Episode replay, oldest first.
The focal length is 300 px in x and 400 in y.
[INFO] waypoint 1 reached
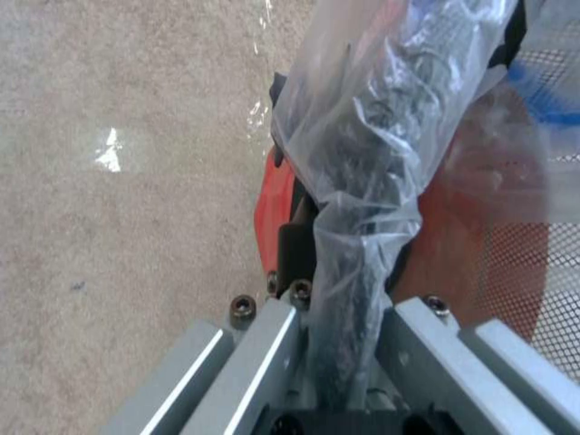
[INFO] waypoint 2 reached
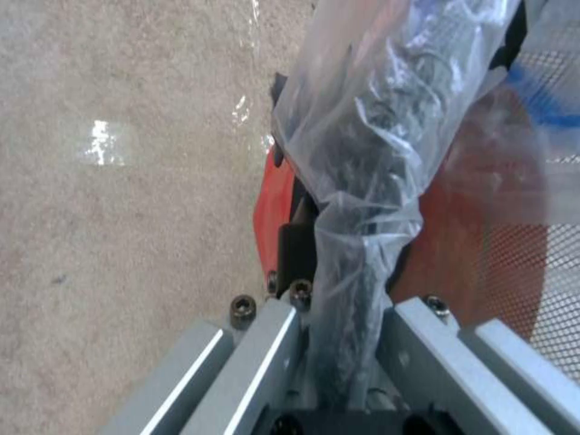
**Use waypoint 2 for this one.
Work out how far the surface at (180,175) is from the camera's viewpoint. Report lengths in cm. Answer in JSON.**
{"answer_cm": 39.9}

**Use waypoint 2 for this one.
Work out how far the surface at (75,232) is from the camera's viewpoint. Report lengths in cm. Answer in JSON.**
{"answer_cm": 35.5}

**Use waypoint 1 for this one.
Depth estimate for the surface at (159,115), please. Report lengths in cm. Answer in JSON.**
{"answer_cm": 38.9}

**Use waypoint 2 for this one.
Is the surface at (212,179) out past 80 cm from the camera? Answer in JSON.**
{"answer": false}

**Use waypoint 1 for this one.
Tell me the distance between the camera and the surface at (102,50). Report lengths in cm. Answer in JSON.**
{"answer_cm": 37.2}

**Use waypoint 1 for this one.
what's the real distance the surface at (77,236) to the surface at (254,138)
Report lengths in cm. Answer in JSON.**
{"answer_cm": 24.3}

